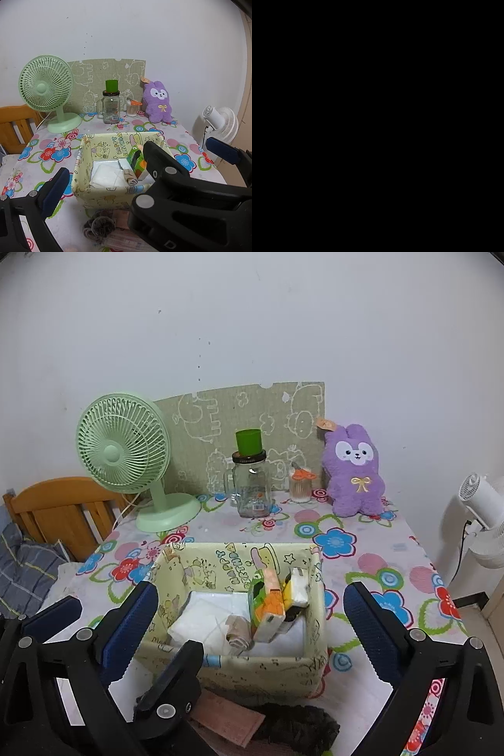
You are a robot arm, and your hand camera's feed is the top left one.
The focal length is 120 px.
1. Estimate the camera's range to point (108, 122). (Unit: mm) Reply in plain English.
The camera sees point (108, 122) at a depth of 519 mm.
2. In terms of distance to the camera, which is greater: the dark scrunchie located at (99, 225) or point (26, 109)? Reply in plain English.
Between point (26, 109) and the dark scrunchie located at (99, 225), the one that lies farther from the camera is point (26, 109).
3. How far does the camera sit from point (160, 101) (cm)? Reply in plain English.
Looking through the camera, point (160, 101) is about 54.2 cm away.
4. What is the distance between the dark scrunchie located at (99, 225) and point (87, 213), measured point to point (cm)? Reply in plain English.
As the crow flies, the dark scrunchie located at (99, 225) to point (87, 213) is 7.3 cm.
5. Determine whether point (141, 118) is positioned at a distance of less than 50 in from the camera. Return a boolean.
true
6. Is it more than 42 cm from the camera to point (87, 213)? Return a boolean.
false
